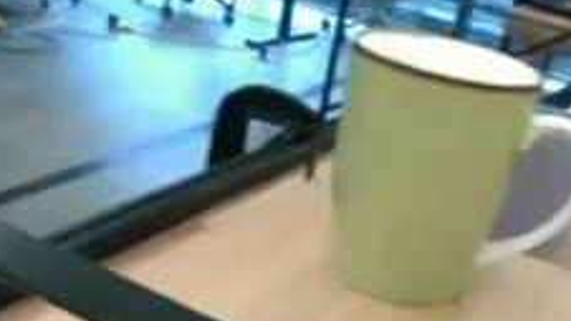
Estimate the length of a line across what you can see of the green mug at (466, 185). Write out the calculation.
Physical span ≈ 12.4 cm
Endpoints: (453, 299), (482, 48)
Span in the image = √((482 - 453)² + (299 - 48)²) = 253 px
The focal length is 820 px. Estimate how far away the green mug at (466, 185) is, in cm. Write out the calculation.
Distance from the camera = focal length × physical span / span in the image = 820 × 12.4 / 253 = 40.2 cm
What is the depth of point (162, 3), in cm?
446.2
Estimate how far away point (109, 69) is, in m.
3.515
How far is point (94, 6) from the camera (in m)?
4.225
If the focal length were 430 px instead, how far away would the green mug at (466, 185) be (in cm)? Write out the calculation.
Distance from the camera = focal length × physical span / span in the image = 430 × 12.4 / 253 = 21.1 cm
